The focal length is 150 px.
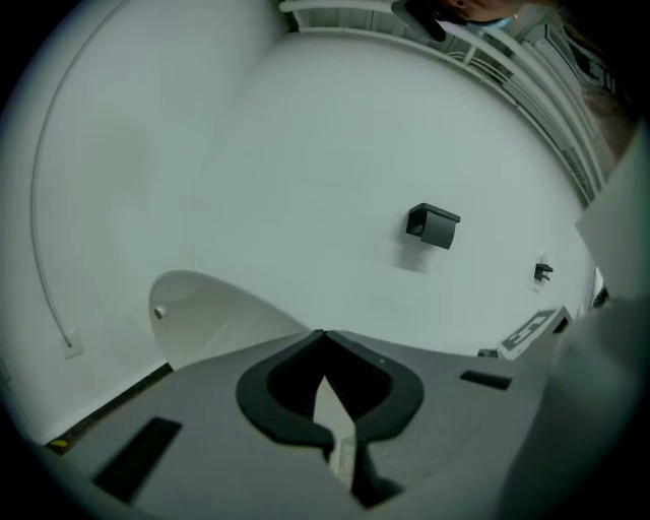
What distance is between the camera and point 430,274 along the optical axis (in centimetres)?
56.5

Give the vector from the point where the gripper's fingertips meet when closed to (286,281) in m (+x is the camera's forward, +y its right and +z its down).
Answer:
(0.495, -0.161, 0.045)

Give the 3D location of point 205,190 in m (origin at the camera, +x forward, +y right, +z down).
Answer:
(0.618, -0.596, -0.337)

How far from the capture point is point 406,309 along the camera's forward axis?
576 mm

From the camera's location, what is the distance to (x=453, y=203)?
0.544m

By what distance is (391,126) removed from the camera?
54.8 centimetres

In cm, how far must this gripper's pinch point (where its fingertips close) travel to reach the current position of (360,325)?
54.9

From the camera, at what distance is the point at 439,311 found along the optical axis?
56.6 centimetres

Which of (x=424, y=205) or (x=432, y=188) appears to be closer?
(x=424, y=205)

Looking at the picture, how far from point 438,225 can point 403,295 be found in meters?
0.298

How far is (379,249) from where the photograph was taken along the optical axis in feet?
1.891

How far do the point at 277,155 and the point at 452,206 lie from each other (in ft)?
2.648

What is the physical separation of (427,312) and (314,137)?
2.989ft

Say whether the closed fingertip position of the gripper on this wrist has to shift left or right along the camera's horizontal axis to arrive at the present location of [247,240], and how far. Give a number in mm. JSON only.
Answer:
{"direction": "left", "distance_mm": 338}

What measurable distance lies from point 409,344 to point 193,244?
3.730 ft

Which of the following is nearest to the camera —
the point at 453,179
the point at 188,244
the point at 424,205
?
the point at 424,205

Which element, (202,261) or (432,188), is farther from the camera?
(202,261)

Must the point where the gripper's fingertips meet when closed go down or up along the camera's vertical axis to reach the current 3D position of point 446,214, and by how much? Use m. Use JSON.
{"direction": "up", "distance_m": 0.207}

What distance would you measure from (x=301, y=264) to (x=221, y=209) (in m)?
0.456

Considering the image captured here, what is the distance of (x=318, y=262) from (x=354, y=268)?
14.4 centimetres

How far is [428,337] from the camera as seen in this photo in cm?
57.2

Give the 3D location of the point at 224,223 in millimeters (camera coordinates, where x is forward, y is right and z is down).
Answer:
(616, -452, -152)

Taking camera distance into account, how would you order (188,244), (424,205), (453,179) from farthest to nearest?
1. (188,244)
2. (453,179)
3. (424,205)

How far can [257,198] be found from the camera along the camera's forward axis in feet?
1.976

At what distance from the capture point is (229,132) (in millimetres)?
601

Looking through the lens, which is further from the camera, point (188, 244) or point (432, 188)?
point (188, 244)

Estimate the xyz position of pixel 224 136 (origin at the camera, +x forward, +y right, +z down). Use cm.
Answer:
(60.3, -53.1, -64.6)
